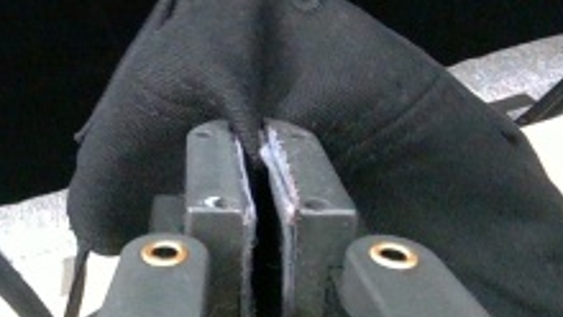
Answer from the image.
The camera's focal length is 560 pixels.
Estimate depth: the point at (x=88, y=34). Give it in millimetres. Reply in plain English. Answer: Relative to the camera, the point at (x=88, y=34) sits at a depth of 988 mm.
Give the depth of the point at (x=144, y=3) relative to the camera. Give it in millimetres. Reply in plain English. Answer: The range from the camera to the point at (x=144, y=3) is 980 mm.
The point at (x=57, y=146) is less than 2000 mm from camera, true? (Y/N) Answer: Y.
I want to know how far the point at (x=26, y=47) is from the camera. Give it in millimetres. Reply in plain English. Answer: Along the camera's viewing axis, the point at (x=26, y=47) is 972 mm out.
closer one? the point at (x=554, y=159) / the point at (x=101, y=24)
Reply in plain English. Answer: From the camera's viewpoint, the closer of the point at (x=554, y=159) and the point at (x=101, y=24) is the point at (x=554, y=159).
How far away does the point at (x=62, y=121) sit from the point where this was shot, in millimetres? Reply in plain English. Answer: In this image, the depth of the point at (x=62, y=121) is roughly 1110 mm.
